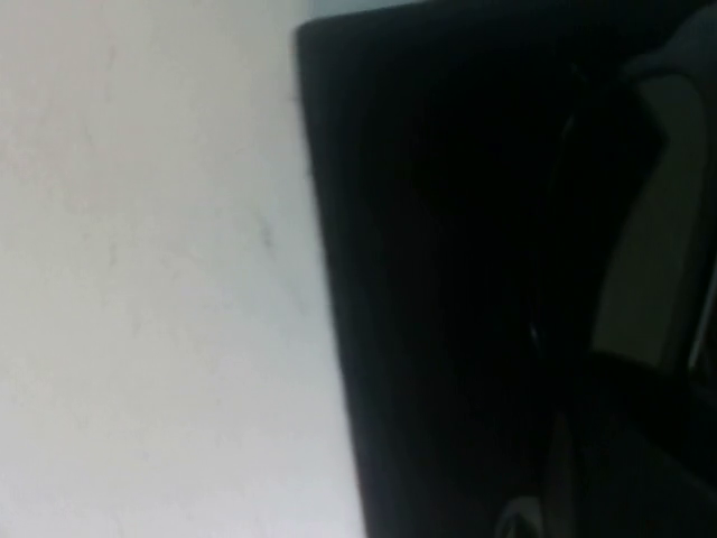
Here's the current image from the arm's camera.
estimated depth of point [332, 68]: 17.9 centimetres.
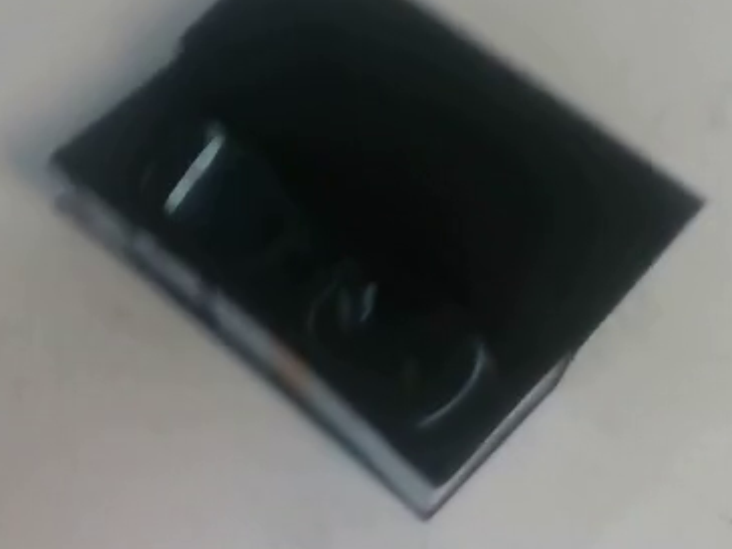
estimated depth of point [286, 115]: 39.2 centimetres.
